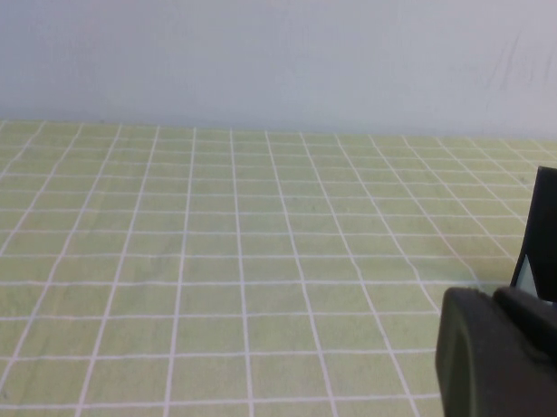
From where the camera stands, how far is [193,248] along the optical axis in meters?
0.514

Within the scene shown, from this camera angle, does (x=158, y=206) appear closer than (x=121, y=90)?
Yes

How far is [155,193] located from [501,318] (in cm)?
54.5

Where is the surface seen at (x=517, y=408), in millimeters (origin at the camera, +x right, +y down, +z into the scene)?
(28, 23, 64)

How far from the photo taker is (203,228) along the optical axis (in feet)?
1.798

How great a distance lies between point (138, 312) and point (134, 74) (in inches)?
17.08

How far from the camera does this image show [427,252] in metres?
0.541

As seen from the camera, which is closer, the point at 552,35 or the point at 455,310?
the point at 455,310

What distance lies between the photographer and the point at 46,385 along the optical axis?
0.354m

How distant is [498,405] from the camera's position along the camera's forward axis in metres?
0.065

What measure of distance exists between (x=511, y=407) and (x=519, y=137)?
34.27 inches

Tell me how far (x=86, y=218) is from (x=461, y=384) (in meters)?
0.524

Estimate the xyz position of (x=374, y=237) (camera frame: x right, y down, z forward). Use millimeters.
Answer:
(98, 30, 560)

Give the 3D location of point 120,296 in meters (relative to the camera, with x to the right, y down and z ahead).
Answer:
(-0.128, 0.071, 0.442)

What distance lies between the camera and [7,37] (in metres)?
0.717

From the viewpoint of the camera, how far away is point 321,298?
1.517 feet

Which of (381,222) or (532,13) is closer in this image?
(381,222)

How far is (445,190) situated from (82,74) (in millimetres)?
503

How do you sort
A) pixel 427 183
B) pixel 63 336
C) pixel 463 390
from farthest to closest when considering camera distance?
pixel 427 183 → pixel 63 336 → pixel 463 390

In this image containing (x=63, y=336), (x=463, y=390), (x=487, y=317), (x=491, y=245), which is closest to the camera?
(x=463, y=390)

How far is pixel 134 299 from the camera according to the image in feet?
1.439

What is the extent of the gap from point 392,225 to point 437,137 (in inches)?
12.41

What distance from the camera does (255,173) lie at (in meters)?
0.679
